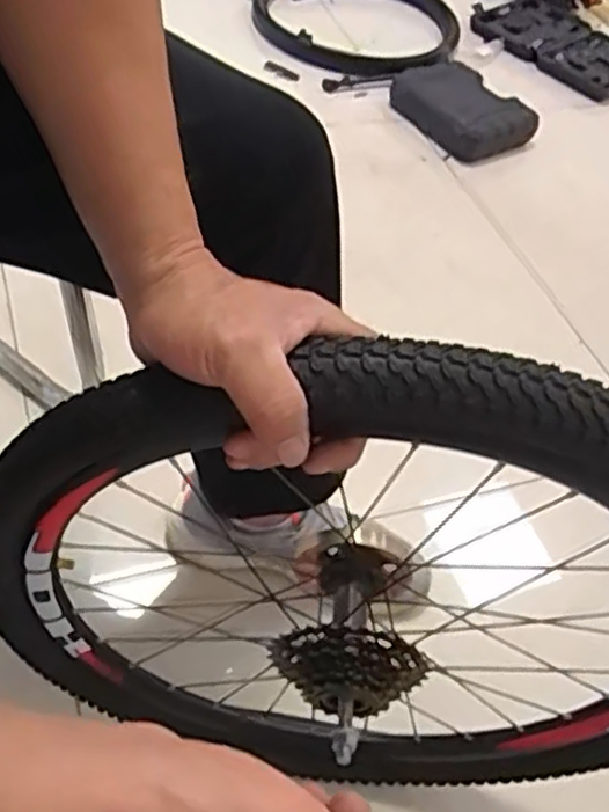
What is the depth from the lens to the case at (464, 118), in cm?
151.3
